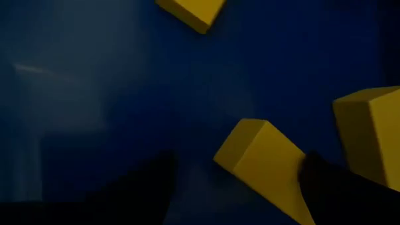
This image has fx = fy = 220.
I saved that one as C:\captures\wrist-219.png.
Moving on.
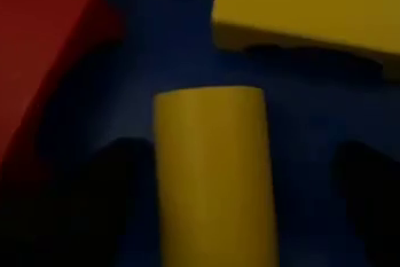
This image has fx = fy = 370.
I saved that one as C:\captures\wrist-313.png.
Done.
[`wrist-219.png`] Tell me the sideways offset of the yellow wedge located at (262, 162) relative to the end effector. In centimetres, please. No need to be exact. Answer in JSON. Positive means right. {"right_cm": 1}
